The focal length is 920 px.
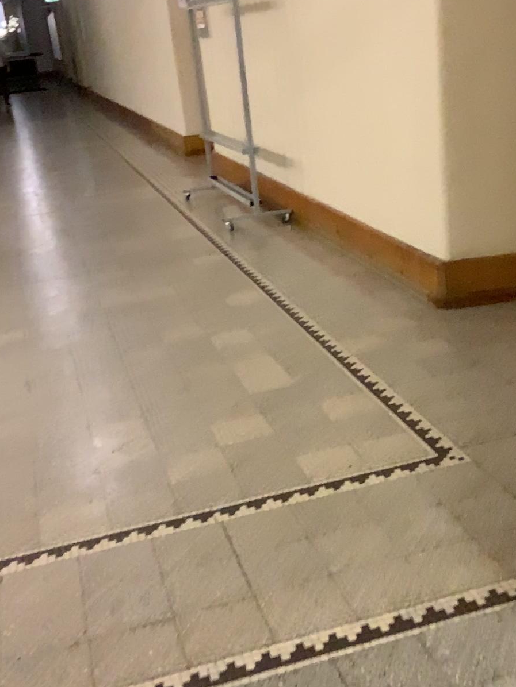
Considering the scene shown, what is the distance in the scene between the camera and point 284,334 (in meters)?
4.11

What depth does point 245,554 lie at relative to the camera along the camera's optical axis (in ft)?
8.01

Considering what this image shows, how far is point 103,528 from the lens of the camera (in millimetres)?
2663

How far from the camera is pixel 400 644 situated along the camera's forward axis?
6.55ft

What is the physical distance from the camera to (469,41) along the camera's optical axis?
3888 millimetres

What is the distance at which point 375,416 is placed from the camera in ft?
10.4

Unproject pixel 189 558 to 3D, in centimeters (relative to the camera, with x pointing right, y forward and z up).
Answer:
(-18, 246, -58)

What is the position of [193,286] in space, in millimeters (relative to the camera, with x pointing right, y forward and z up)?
(-341, 4951, 301)

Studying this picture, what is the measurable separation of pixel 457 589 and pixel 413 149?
2.65 meters

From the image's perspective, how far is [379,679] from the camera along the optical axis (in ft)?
6.24

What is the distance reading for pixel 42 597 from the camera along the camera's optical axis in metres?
2.36

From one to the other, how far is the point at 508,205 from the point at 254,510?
85.6 inches

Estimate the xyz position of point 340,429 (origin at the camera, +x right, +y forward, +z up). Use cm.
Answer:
(28, 311, -29)

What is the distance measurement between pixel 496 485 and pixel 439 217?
5.99 ft

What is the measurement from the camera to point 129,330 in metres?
4.38
